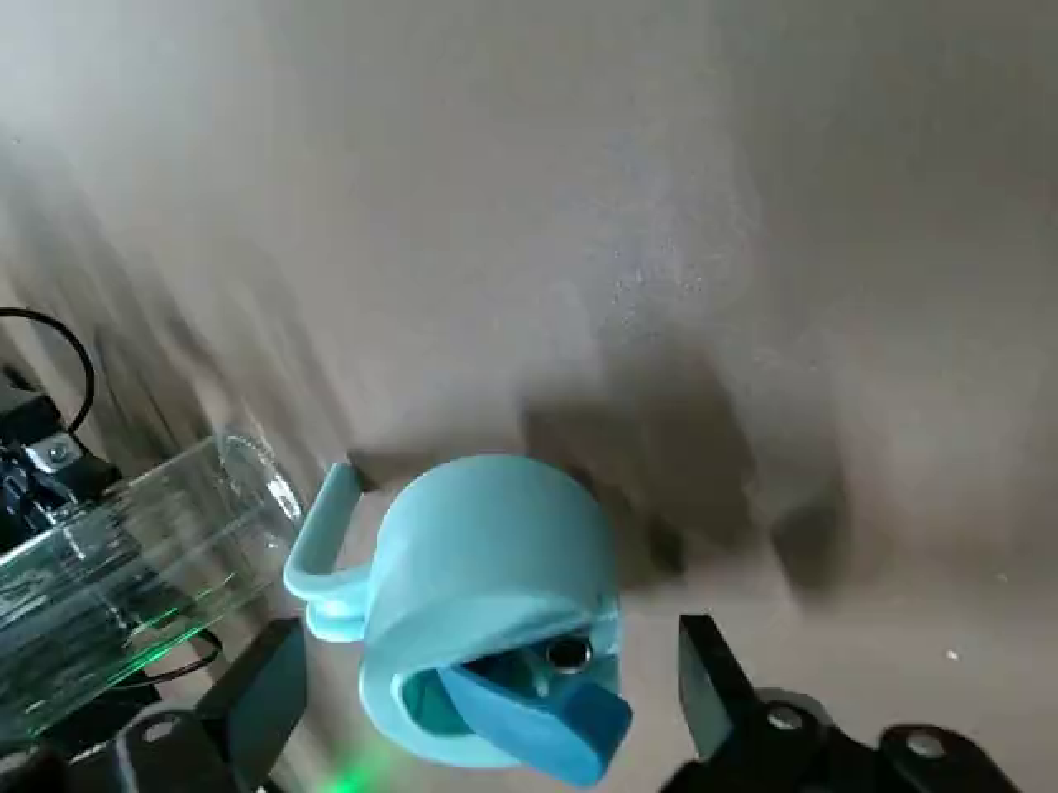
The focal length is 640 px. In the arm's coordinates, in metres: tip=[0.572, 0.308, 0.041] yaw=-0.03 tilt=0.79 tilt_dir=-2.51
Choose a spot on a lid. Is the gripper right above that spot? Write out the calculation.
Lid: at (490, 620)
Spot straight below the gripper: (496, 623)
Offset right in the picture ≈ 0.010 m
Offset up in the picture ≈ 0.021 m
Picture right, in the arm's axes = (cos(yaw), sin(yaw)) = (cos(-0.03), sin(-0.03)) = (1.000, -0.030)
Picture up, in the arm's axes = (-sin(yaw), cos(yaw)) = (0.030, 1.000)
Move = offset right × picture right + offset up × picture up = 0.010 × (1.000, -0.030) + 0.021 × (0.030, 1.000) = (0.011, 0.021) m
New position = tip + move = (0.572, 0.308) + (0.011, 0.021) = (0.583, 0.329) m
Distance to move = √(0.011² + 0.021²) = 0.024 m
Lined up (within 0.02 m)? 0.024 ≥ 0.02, so no
